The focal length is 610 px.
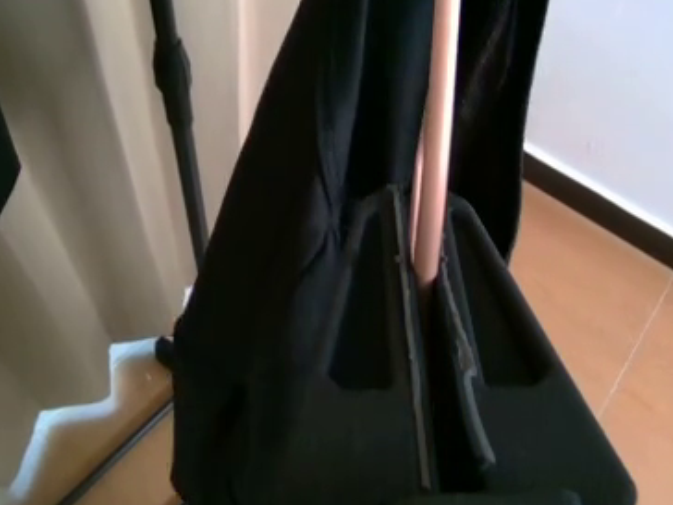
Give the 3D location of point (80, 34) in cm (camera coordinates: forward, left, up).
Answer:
(69.9, 29.5, 25.3)

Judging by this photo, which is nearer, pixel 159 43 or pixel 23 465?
pixel 159 43

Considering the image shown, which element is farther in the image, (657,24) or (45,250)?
(657,24)

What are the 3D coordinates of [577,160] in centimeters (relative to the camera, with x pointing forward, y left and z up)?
(155.3, -64.1, 24.6)

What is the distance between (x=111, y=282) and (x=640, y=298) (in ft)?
4.012

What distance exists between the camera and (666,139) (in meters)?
1.328

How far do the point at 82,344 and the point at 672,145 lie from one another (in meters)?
1.315

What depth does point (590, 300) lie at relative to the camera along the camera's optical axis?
1460 millimetres

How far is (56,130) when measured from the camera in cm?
77.8

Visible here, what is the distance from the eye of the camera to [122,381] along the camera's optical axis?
1.262 meters

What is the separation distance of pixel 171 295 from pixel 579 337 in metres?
0.927

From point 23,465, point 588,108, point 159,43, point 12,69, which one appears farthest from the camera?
point 588,108

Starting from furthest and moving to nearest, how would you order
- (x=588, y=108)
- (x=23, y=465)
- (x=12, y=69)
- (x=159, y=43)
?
(x=588, y=108) > (x=23, y=465) > (x=12, y=69) > (x=159, y=43)

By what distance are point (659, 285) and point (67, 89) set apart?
1.406 metres

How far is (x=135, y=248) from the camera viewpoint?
3.400ft

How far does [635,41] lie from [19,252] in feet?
4.087

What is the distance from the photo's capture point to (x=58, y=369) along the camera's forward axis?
1.099 m

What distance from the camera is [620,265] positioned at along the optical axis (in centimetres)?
153.2

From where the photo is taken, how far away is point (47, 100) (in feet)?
2.416

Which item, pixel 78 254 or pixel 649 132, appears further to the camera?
pixel 649 132

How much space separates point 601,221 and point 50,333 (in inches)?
52.92

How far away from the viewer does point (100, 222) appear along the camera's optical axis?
94.4cm

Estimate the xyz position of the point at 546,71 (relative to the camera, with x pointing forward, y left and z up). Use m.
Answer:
(1.451, -0.522, 0.451)
